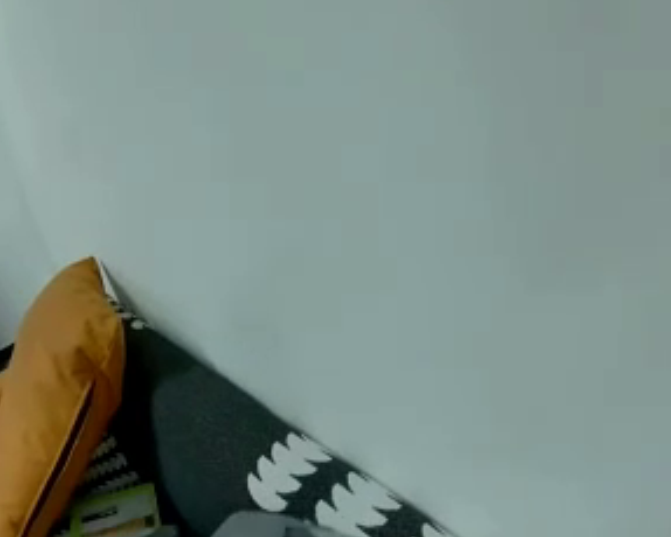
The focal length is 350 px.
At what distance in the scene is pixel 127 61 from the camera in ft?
1.092

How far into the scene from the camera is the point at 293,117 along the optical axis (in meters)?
0.235

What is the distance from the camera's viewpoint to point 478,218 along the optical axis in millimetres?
184

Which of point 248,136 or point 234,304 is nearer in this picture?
point 248,136

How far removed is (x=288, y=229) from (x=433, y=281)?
0.122m

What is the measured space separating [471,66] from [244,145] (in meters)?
0.176

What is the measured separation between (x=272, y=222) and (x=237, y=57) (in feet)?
0.422

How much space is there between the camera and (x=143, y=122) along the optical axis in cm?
35.7

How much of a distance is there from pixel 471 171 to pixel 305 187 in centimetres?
11.6

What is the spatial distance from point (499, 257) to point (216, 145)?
236 millimetres

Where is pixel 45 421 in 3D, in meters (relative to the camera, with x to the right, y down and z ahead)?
(-0.363, 0.181, 0.314)

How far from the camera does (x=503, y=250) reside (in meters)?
0.179

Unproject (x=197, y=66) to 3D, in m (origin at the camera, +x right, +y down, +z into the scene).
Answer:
(-0.103, -0.174, 0.271)

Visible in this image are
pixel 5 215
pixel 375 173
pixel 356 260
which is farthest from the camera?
pixel 5 215

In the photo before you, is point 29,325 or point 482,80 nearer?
point 482,80

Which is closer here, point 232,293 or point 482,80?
point 482,80

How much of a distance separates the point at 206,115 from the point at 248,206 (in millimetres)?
87

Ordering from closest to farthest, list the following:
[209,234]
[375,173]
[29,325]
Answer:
[375,173] → [209,234] → [29,325]

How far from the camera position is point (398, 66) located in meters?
0.180

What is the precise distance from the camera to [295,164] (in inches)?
9.88

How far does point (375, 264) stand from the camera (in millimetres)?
240

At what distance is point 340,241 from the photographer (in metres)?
0.254

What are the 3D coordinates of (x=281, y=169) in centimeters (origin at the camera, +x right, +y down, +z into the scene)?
(-3.7, -7.4, 26.2)
